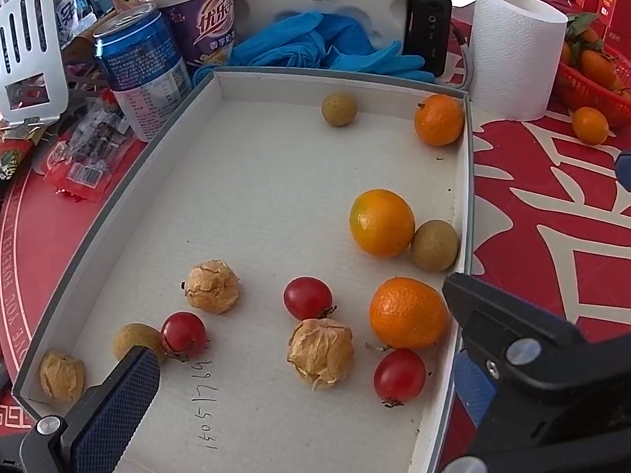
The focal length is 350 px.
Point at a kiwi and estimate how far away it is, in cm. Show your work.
Pixel: (434, 246)
Endpoints: (428, 271), (441, 220)
Apparent size = √((441 - 428)² + (271 - 220)²) = 53 px
Physical size ≈ 2.7 cm
Distance from the camera = focal length × physical size / apparent size = 350 × 2.7 / 53 = 17.8 cm
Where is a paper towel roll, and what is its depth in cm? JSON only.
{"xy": [517, 31], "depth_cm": 19.2}
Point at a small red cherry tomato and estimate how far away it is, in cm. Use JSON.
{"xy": [399, 381], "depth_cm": 14.1}
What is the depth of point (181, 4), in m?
0.22
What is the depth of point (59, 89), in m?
0.23
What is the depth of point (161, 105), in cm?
24.9
